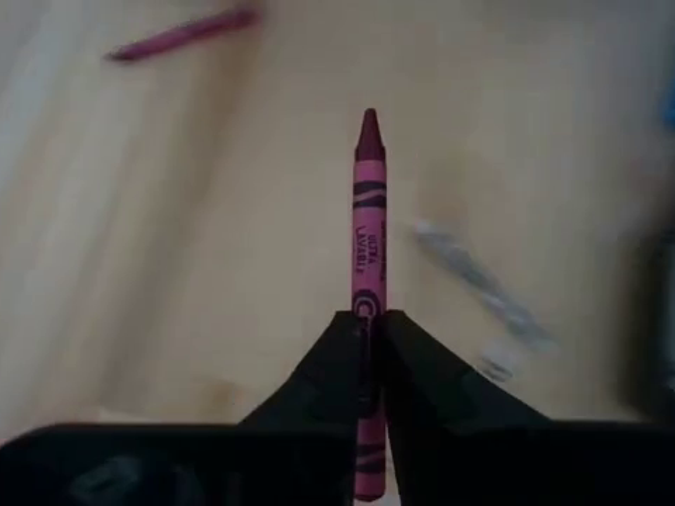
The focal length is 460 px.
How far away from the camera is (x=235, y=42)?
10.31 inches

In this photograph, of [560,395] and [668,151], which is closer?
[560,395]

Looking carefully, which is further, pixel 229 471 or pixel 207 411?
pixel 207 411

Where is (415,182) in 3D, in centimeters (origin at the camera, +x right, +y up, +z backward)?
(3.9, 3.6, -23.3)

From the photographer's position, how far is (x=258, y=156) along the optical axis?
0.242m

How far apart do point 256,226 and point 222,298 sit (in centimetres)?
4.0

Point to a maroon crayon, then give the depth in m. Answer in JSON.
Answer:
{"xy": [366, 211], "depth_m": 0.101}

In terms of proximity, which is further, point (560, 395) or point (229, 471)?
point (560, 395)

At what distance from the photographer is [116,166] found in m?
0.245

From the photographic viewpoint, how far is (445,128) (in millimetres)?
240

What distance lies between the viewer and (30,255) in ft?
0.765

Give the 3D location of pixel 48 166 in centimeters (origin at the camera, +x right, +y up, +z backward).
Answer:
(-16.0, 4.8, -24.7)

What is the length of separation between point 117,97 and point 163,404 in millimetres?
172

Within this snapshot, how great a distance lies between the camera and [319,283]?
8.73 inches

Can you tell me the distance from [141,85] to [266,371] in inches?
6.97

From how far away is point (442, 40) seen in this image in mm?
255

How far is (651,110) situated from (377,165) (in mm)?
211

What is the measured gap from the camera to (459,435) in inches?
2.23
